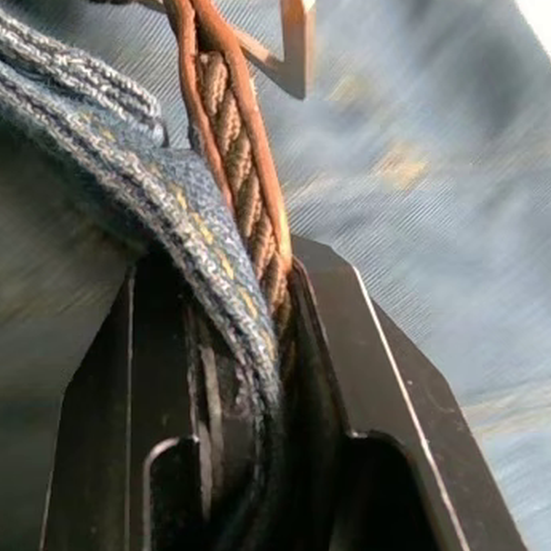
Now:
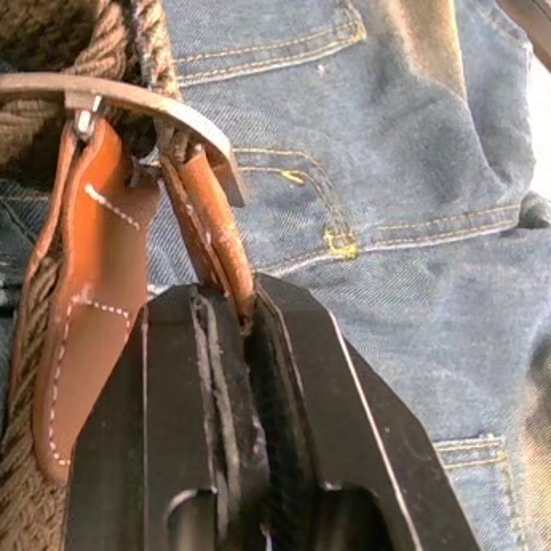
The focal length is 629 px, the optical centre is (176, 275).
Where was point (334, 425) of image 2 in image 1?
on the gripper
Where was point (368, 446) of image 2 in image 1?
on the gripper
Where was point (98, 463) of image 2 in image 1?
on the gripper
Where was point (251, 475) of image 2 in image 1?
on the gripper
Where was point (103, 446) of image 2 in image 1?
on the gripper
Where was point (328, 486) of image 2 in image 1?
on the gripper
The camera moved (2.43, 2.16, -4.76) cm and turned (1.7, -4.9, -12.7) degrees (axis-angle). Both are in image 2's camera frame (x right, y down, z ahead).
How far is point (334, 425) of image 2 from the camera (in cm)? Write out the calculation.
In image 1: it moves with the camera, so can't triangulate
Depth ≈ 6.2 cm
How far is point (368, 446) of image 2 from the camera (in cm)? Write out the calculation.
In image 1: it moves with the camera, so can't triangulate
Depth ≈ 6.1 cm
